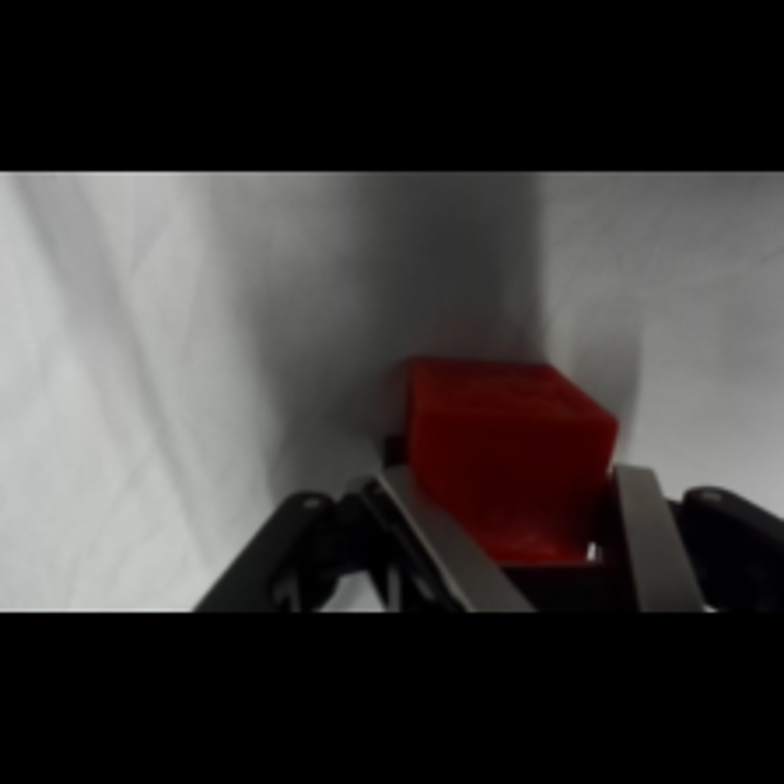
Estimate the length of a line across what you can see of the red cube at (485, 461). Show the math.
Real span ≈ 5.1 cm
Edge pixels: (411, 458), (607, 468)
Span in pixels = √((607 − 411)² + (468 − 458)²) = 196 px
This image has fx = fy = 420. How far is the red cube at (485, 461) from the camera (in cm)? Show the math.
Depth = focal length × real span / span in pixels = 420 × 5.1 / 196 = 10.9 cm
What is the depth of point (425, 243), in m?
0.144
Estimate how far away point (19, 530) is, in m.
0.175
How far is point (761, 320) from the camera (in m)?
0.154
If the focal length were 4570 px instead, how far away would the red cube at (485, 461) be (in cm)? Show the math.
Depth = focal length × real span / span in pixels = 4570 × 5.1 / 196 = 118.9 cm
